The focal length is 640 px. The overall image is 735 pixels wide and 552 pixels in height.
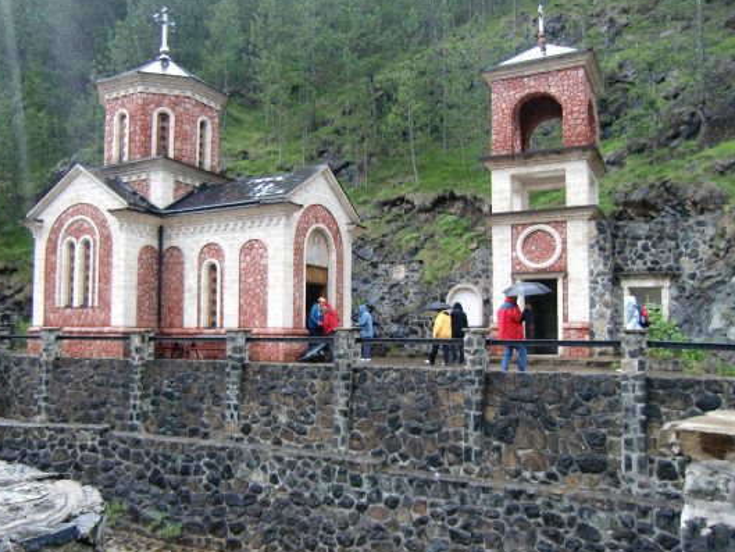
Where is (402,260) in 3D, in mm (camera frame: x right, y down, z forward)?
(1332, -586, 25053)

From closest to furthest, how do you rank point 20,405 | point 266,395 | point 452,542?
1. point 452,542
2. point 266,395
3. point 20,405

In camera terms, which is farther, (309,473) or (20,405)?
(20,405)

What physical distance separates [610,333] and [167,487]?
12850mm

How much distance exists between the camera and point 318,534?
35.5 feet

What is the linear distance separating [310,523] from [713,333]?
1202 cm

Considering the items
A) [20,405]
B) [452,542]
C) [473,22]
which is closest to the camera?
[452,542]

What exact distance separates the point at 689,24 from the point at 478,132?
11.0 m

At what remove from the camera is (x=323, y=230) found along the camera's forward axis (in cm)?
1780

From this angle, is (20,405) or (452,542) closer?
(452,542)

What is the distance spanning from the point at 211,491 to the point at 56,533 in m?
7.65

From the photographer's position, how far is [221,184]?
20.0 m

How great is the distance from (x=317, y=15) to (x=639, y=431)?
36.7 metres

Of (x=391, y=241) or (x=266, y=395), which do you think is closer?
(x=266, y=395)

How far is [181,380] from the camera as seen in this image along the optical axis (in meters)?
13.4

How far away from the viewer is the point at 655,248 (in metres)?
19.2

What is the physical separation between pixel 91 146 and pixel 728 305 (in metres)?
33.8

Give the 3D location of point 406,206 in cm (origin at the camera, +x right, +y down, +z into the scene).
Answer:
(163, -294, 2745)

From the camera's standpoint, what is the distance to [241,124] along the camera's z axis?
4191 cm

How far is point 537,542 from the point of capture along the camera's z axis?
30.1 feet

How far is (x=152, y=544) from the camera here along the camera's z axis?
11.9 metres

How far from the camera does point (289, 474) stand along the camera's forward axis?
11308 millimetres

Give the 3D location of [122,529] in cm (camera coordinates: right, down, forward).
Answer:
(-486, 503, 1244)
